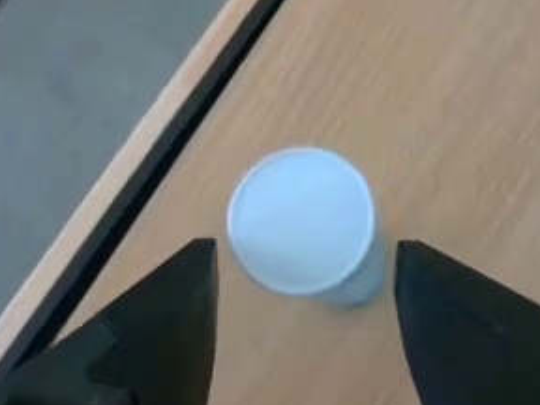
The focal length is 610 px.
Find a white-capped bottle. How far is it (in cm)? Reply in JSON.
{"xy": [302, 224], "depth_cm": 10.4}
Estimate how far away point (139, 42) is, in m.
1.29
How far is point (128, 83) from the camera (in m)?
1.27
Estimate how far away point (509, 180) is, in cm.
15.5
